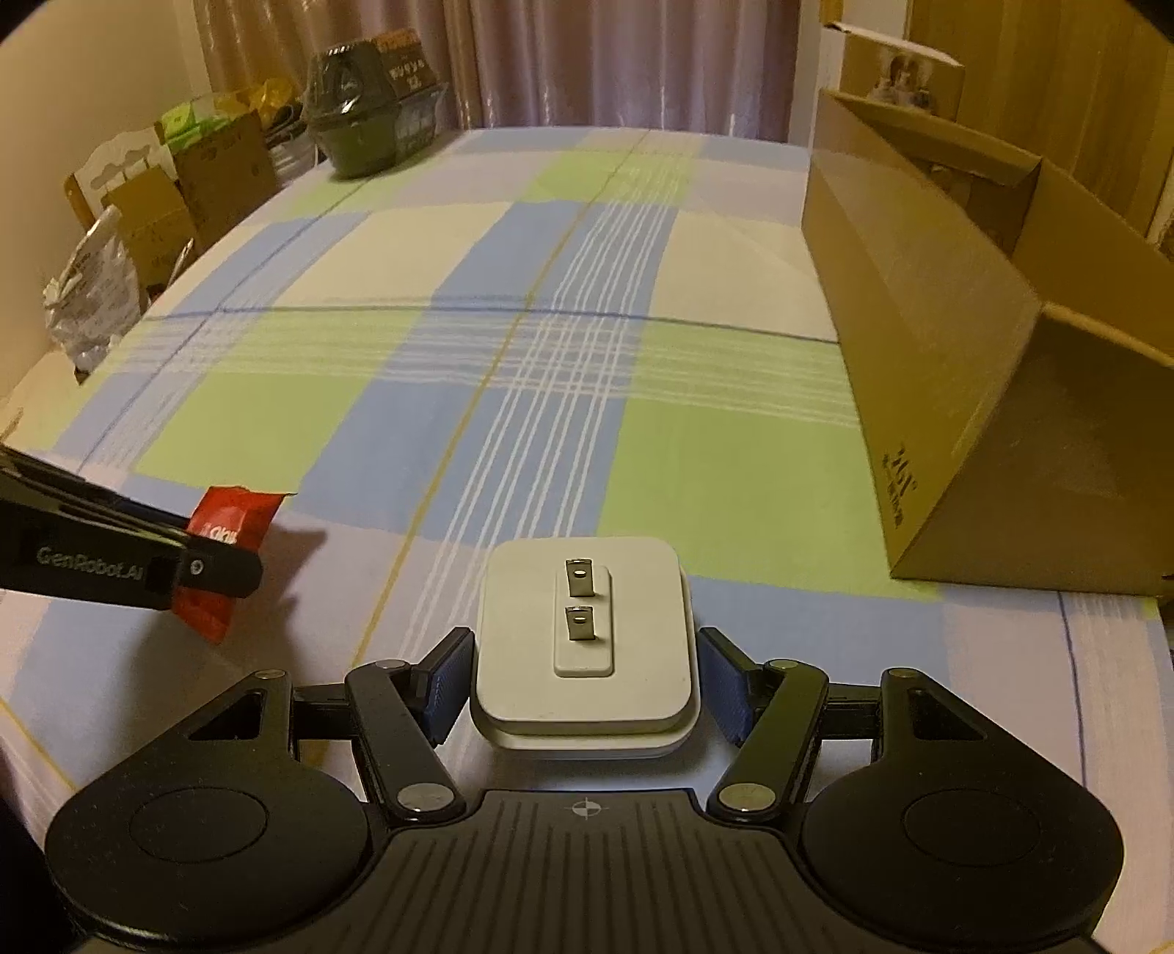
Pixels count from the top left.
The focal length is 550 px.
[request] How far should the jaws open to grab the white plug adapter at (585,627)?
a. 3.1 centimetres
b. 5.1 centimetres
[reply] b. 5.1 centimetres
